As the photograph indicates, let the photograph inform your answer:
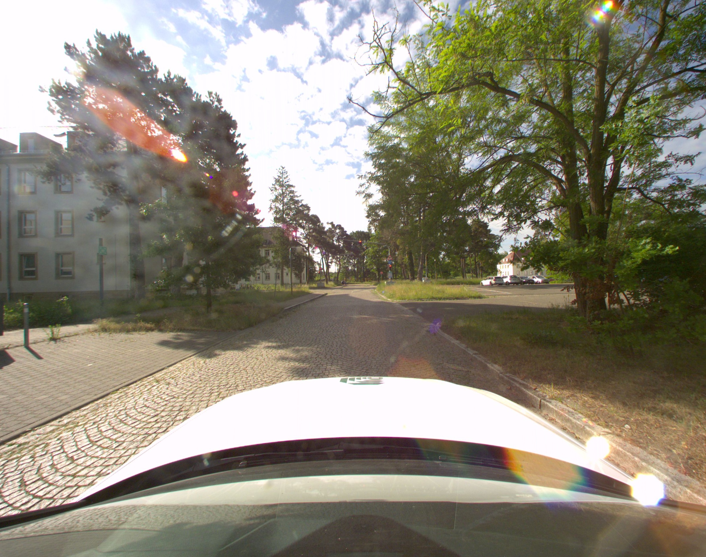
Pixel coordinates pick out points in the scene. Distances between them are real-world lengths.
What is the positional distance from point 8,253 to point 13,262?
2.61ft

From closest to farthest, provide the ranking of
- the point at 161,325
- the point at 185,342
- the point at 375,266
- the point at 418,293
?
the point at 185,342, the point at 161,325, the point at 418,293, the point at 375,266

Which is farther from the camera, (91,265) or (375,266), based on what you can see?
(375,266)

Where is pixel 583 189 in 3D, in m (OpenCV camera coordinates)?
(4.24, -1.62, 4.97)

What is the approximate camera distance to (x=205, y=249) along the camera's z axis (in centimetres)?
1091

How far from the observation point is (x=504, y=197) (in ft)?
15.4

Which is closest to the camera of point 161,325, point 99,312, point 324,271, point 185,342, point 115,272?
point 185,342

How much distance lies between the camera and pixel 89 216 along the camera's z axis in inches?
750

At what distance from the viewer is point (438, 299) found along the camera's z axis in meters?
18.4

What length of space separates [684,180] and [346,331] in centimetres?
895

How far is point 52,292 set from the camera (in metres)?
21.7

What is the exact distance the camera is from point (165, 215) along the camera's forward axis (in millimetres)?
10624

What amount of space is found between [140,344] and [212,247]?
5124mm

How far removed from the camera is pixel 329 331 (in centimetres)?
784

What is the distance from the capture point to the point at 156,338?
7719 millimetres

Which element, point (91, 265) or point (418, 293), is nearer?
point (418, 293)

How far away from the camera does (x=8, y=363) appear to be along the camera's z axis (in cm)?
552

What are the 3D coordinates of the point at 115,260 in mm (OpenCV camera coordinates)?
(-19848, -1350, 21634)

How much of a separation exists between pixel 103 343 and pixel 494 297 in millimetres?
20379

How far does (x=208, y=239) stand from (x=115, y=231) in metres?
15.4

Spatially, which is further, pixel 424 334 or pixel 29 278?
pixel 29 278

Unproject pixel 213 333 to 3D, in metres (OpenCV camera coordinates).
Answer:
(-4.66, 1.81, 8.52)

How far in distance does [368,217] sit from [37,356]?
31.5ft
